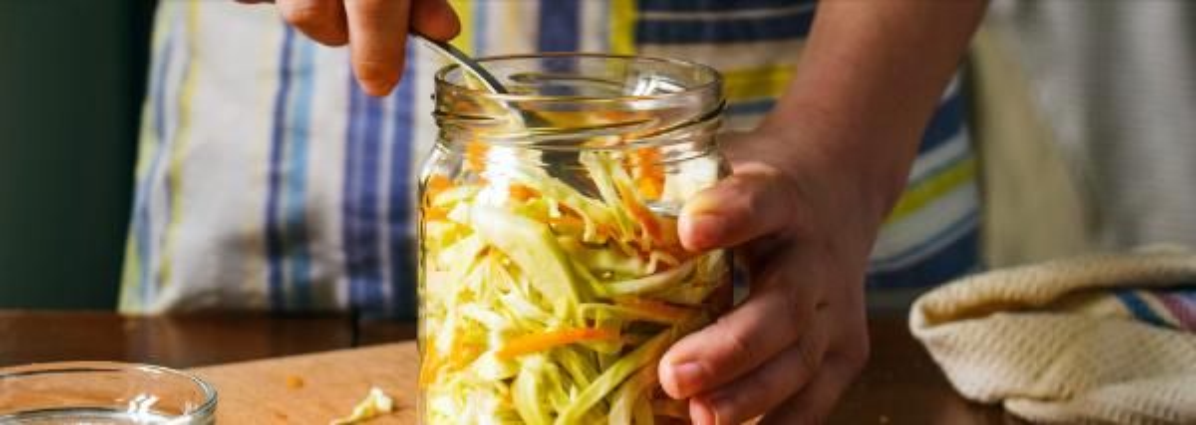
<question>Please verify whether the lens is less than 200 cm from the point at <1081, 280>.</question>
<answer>Yep</answer>
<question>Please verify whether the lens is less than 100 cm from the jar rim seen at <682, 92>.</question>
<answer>Yep</answer>
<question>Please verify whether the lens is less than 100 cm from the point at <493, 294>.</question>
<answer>Yep</answer>
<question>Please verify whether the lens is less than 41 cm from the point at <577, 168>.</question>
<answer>Nope</answer>
